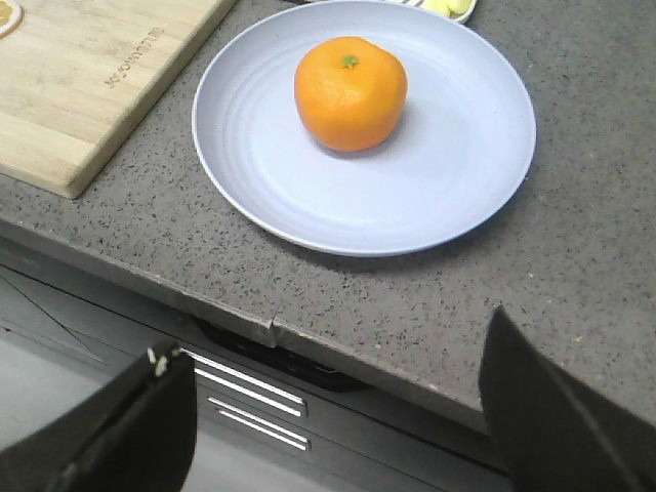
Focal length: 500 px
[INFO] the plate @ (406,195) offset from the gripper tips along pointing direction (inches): 9
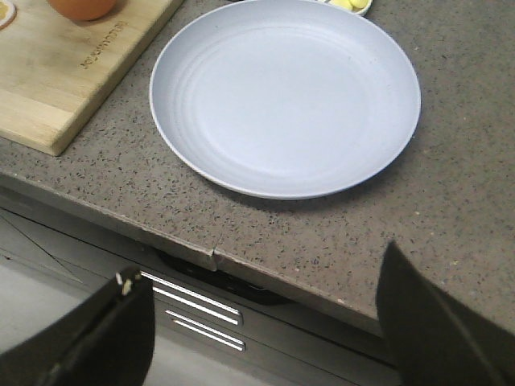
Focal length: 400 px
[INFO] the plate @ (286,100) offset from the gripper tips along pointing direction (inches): 11
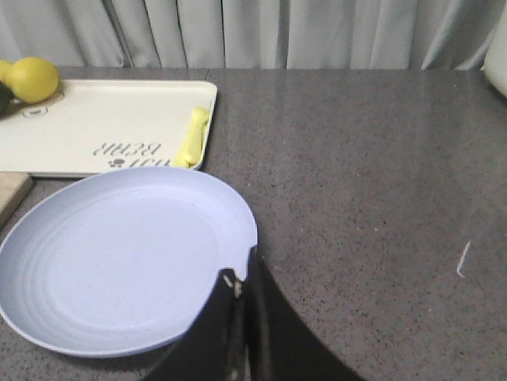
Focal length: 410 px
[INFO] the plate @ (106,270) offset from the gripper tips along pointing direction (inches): 9
